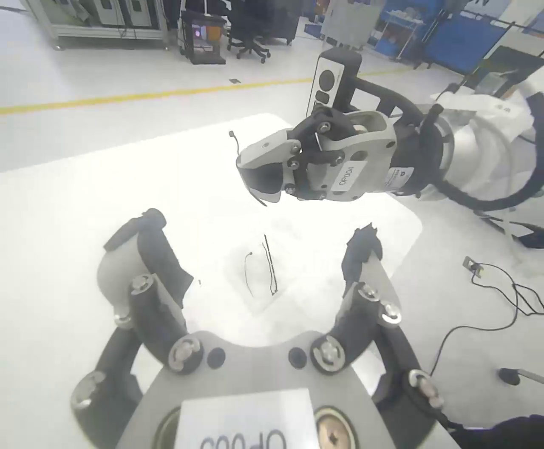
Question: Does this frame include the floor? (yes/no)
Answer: yes

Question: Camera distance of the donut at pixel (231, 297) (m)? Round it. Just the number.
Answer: not in view

